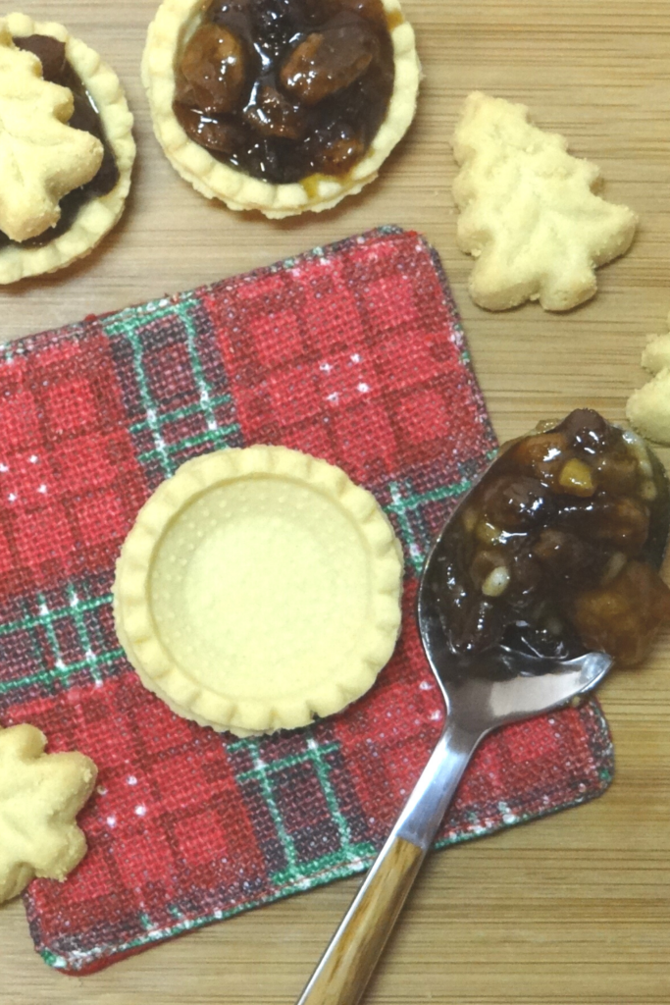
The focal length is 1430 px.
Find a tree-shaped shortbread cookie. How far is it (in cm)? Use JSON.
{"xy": [530, 211], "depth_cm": 24.2}
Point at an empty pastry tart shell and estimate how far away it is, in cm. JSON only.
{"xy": [254, 608], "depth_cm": 23.4}
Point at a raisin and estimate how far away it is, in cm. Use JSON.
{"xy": [327, 63], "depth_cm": 23.0}
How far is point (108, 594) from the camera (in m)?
0.24
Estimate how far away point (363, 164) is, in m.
0.24
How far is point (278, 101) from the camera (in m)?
0.23
